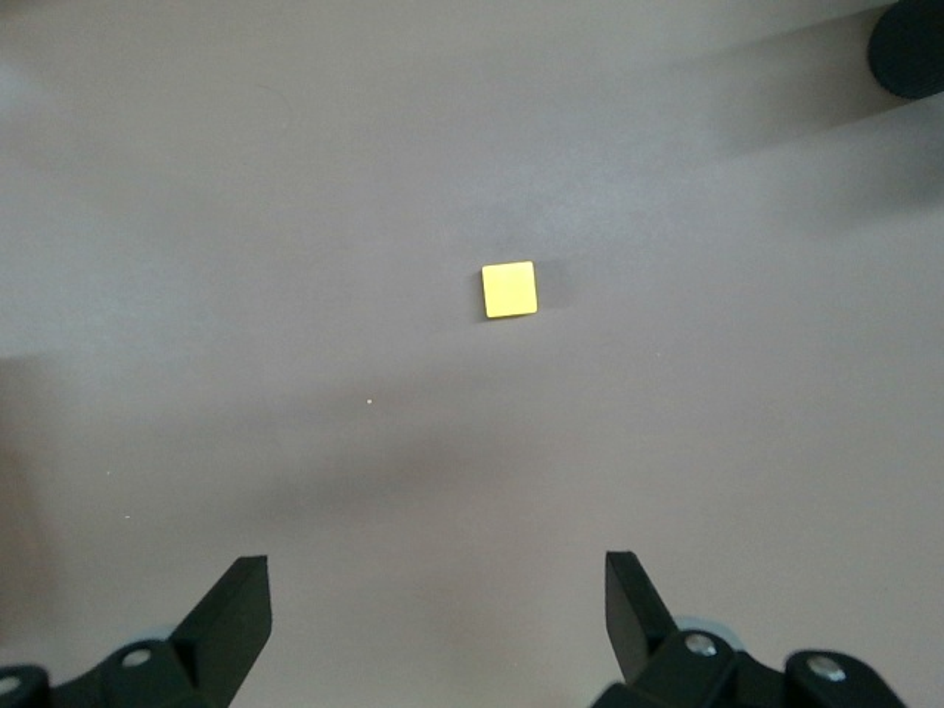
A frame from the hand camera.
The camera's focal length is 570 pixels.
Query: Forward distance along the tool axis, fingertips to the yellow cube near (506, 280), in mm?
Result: 405
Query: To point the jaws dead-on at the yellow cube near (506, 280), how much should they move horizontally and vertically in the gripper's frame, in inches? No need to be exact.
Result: right 2; up 3
